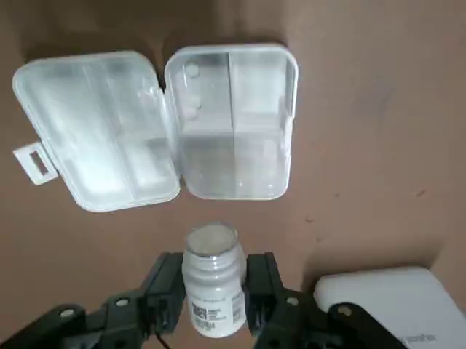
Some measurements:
Query: What's nearer the camera in this picture, the medicine bottle located at (211, 284) or the open medicine box located at (234, 123)? Use a full sentence.
Result: Of the two, the medicine bottle located at (211, 284) and the open medicine box located at (234, 123), the one nearest the camera is the medicine bottle.
Query: Estimate the physical length of the open medicine box located at (234, 123) from the picture. Use a full sentence.
Result: The longest visible dimension of the open medicine box located at (234, 123) is 5.9 inches.
Query: What's the as-the-crow-flies distance from the medicine bottle located at (211, 284) to the lid located at (95, 130)? Use a full sentence.
Result: As the crow flies, the medicine bottle located at (211, 284) to the lid located at (95, 130) is 4.8 inches.
